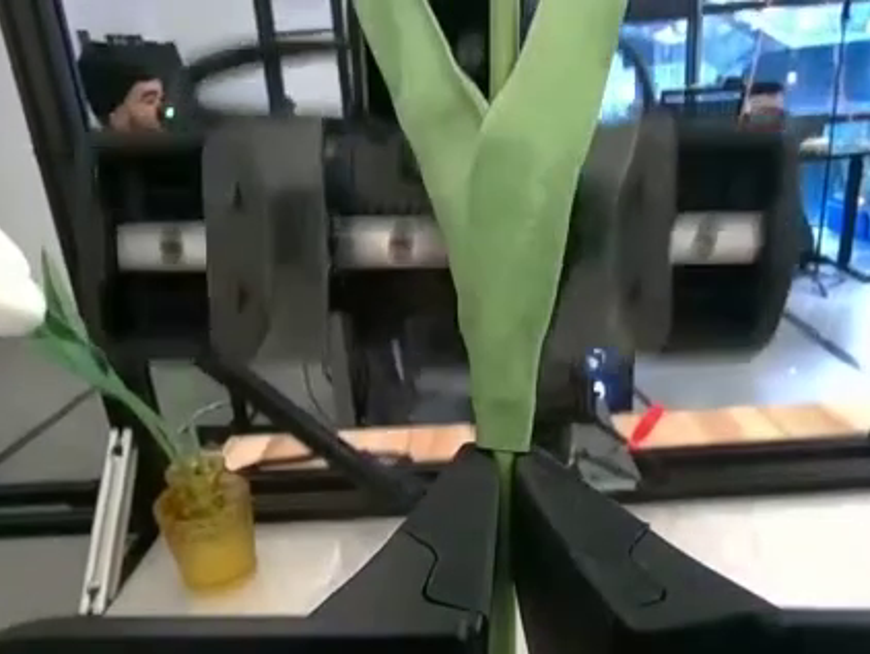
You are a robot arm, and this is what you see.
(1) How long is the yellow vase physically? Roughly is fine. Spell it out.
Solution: Ten centimetres
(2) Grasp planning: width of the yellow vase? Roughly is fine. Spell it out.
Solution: Seven centimetres
